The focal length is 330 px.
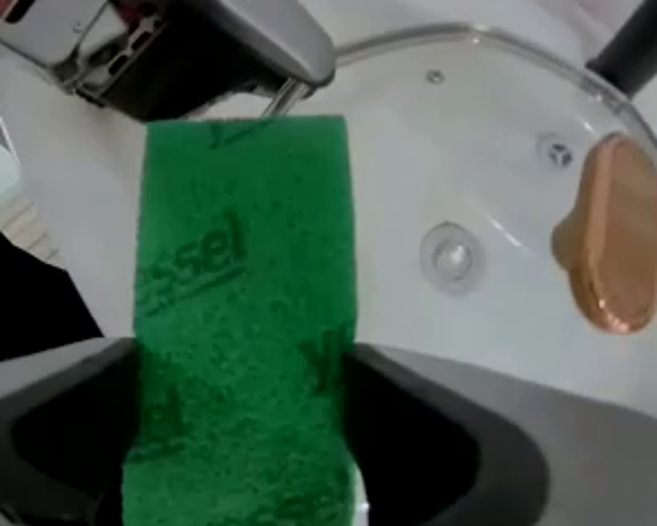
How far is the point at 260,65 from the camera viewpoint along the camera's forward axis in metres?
0.158

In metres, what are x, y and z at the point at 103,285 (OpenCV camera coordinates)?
(-0.110, 0.016, 0.146)

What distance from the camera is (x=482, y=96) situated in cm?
19.9

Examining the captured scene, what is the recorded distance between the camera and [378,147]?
181 mm

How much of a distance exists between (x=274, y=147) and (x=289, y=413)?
0.302ft

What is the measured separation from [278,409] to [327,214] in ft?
0.224

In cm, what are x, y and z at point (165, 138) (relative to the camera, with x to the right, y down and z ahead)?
(-5.7, -4.3, 10.3)

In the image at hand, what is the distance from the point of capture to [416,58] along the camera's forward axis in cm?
19.2

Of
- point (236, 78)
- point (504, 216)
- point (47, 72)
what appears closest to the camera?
point (47, 72)

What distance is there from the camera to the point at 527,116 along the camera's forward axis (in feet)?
0.664

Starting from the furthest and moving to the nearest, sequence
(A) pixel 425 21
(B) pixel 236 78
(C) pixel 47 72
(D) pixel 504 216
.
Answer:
(A) pixel 425 21, (D) pixel 504 216, (B) pixel 236 78, (C) pixel 47 72

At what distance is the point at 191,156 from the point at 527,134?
20.7cm

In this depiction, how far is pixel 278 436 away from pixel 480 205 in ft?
0.493

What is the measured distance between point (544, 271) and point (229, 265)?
165 millimetres

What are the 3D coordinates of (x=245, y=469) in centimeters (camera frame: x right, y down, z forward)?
(-2.6, 7.4, 11.3)

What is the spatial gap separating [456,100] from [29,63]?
23.4cm

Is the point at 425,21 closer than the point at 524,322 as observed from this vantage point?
No

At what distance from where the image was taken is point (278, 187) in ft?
0.367

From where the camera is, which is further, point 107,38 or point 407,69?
point 407,69

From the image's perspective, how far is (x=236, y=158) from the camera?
4.27 inches

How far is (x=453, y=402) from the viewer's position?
8.2cm

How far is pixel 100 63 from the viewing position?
0.114m

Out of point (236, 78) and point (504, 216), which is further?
point (504, 216)
